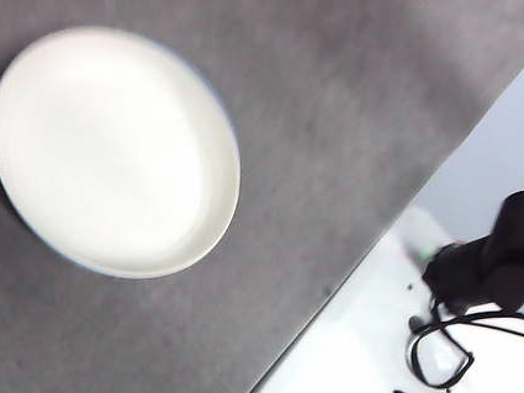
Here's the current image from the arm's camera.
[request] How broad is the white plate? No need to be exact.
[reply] 21 cm
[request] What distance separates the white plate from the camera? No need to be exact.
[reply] 46 cm
